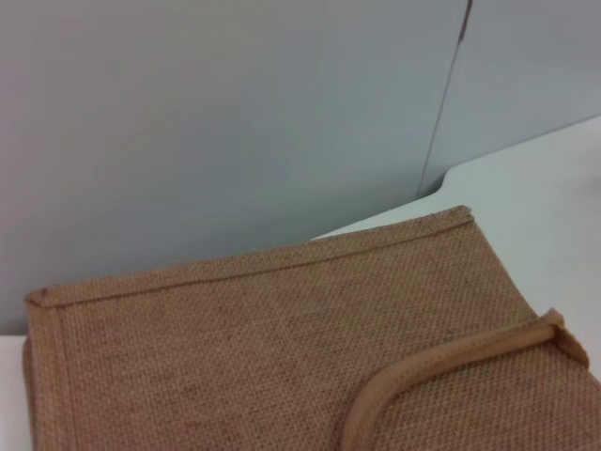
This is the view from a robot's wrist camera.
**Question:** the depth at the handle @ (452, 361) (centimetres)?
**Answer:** 26.3cm

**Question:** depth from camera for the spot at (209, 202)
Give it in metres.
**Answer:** 0.340m

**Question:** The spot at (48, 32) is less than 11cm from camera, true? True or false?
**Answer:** False

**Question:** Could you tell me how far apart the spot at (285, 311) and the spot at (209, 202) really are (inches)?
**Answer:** 3.7in

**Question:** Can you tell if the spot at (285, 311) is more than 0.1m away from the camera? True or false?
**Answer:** True

